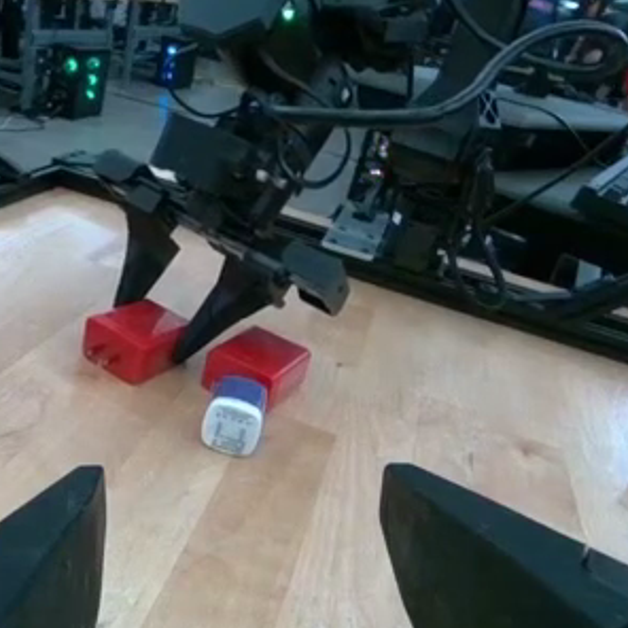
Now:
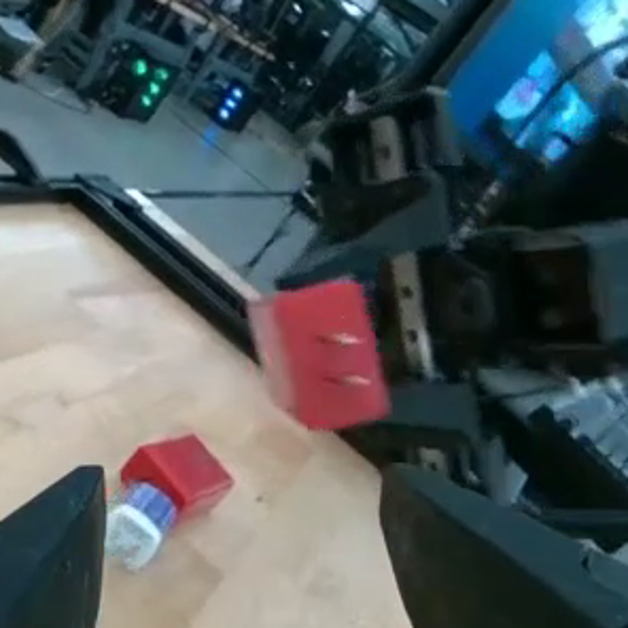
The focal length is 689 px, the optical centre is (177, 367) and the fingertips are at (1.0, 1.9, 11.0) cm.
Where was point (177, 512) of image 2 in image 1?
[268, 393]
